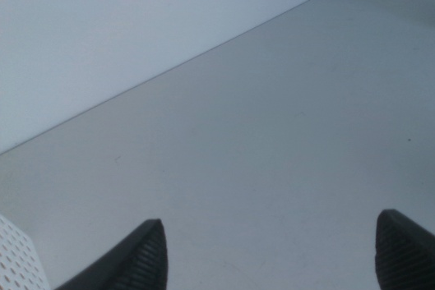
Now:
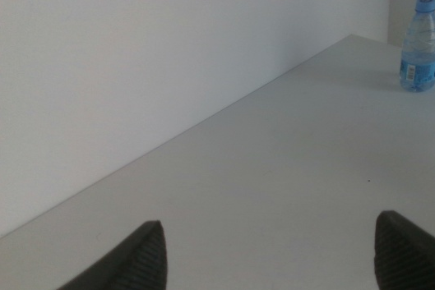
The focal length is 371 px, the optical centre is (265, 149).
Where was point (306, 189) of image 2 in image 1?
[341, 137]
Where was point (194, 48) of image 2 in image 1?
out of view
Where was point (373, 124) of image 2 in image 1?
[425, 71]
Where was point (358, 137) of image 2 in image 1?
[405, 85]
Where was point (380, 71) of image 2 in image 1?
out of view
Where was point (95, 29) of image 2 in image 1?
out of view
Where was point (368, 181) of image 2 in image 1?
[411, 139]
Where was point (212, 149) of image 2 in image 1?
[241, 73]
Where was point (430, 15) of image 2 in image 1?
out of view
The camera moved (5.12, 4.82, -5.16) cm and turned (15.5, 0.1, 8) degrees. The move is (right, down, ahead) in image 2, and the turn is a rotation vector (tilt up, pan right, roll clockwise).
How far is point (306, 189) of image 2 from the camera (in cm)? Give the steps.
Match in image 1: (341, 137)
Lens distortion: small
Without the rotation = (341, 137) rotated by (-15.5, -0.1, -8) degrees = (347, 228)
Shift in x = 347 - 306 = 41 px
Pixels from centre = 347 - 265 = 82 px
Depth = (focal length · move right - pixels from centre · move ahead) / shift = (371 · 5.12 - 82 · (-5.16)) / 41 = (1899.52 - (-423.12)) / 41 = 2322.64 / 41 = 56.6 cm
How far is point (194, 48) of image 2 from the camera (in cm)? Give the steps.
Match in image 1: out of view, so can't triangulate
Depth by eye ≈ 64.4 cm
